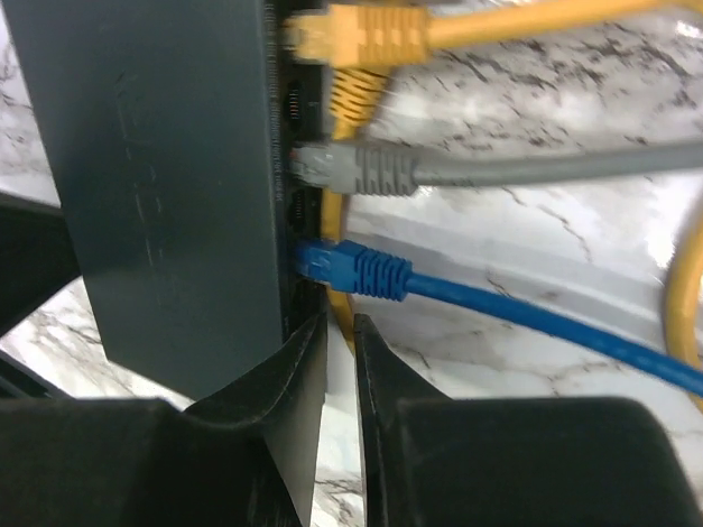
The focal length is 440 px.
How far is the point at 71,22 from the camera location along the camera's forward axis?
12.3 centimetres

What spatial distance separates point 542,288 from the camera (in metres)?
0.122

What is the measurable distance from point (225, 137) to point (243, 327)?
0.060 metres

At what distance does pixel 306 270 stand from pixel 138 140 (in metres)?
0.063

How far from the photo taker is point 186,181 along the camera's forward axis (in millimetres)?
127

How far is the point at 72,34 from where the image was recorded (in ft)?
0.408

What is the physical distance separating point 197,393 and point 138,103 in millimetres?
107

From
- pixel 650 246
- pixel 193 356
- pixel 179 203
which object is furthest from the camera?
pixel 193 356

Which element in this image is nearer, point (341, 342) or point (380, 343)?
point (380, 343)

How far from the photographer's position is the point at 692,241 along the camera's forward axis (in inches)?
3.98

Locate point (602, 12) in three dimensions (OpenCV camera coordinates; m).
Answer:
(0.049, -0.049, 0.084)

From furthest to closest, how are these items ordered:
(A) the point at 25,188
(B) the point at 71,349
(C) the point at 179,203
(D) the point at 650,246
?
(B) the point at 71,349 > (A) the point at 25,188 > (C) the point at 179,203 > (D) the point at 650,246

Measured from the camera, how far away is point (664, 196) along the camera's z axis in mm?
101

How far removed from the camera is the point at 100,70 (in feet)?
0.410

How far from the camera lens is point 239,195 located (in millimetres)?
121

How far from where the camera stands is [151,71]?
0.117 meters

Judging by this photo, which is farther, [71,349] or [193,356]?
[71,349]

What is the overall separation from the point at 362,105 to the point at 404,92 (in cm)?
1.2

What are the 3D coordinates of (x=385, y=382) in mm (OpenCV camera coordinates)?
(7, 23, 86)

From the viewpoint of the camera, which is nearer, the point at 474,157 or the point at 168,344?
the point at 474,157

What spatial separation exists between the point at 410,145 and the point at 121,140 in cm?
8.7

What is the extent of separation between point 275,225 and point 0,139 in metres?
0.176

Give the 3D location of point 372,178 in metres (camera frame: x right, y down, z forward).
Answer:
(0.005, -0.021, 0.111)
